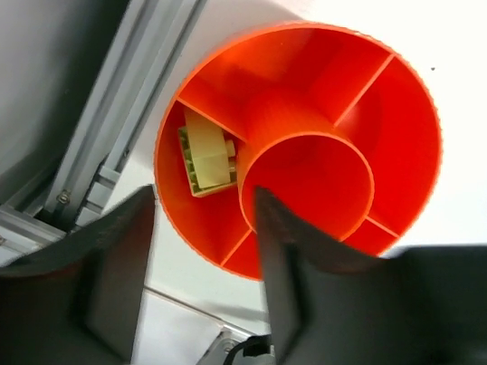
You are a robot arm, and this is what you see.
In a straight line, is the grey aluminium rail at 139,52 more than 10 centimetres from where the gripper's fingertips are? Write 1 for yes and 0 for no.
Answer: 1
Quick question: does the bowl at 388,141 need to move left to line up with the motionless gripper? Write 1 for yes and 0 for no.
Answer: 1
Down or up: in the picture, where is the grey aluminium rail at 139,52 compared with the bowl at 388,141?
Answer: Up
